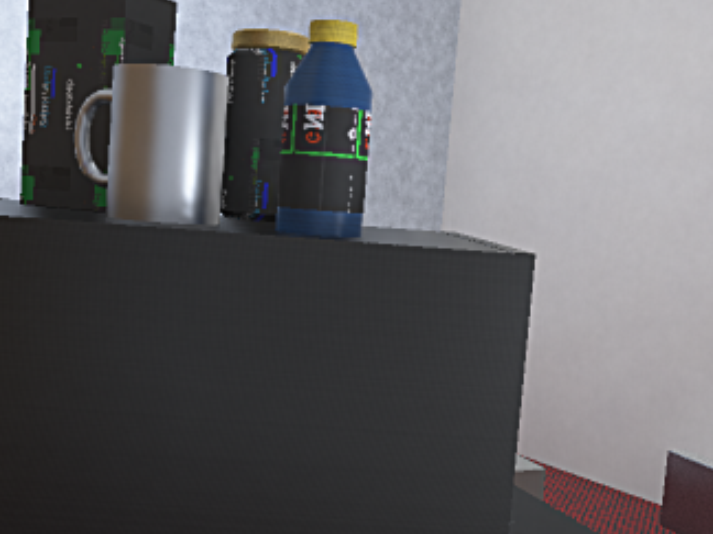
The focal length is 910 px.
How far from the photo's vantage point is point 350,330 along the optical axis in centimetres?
51.4

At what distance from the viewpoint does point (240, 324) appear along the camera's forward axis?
20.13 inches

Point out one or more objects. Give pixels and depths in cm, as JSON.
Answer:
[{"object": "jar", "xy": [256, 119], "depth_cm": 72.1}, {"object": "box", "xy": [78, 67], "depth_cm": 66.2}, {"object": "mug", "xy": [159, 143], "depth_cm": 56.1}]

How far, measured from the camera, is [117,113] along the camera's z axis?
0.571 m

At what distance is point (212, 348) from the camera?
20.14 inches

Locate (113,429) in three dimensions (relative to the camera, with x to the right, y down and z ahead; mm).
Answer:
(-138, 93, 513)

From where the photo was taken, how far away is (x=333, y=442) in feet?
1.702

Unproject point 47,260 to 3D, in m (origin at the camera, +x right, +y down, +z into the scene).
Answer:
(-0.172, -0.003, 0.504)

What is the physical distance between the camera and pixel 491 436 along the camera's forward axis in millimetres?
522

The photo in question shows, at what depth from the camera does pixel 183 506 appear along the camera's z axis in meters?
0.518

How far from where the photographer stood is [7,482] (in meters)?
0.513
